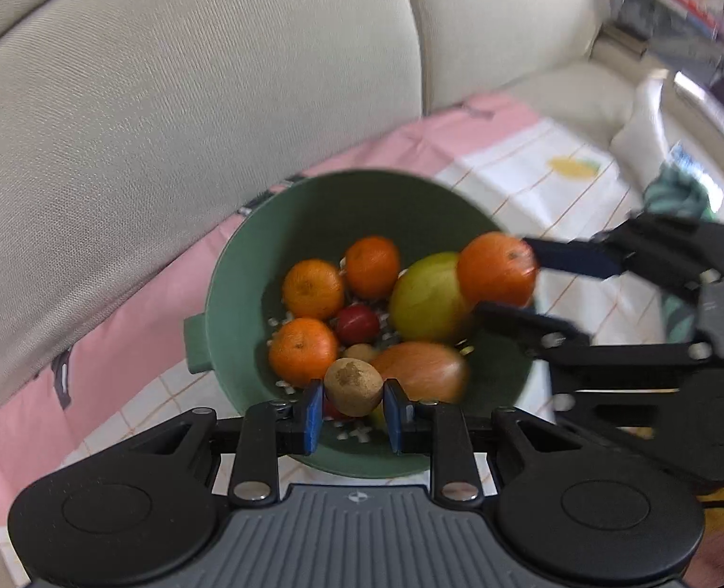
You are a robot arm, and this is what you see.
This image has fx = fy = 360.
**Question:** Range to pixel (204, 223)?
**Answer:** 326 mm

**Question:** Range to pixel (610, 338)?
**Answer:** 264 mm

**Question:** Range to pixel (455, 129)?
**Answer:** 394 mm

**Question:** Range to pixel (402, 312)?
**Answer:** 232 mm

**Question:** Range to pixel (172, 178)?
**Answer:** 279 mm

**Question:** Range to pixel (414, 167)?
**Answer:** 348 mm

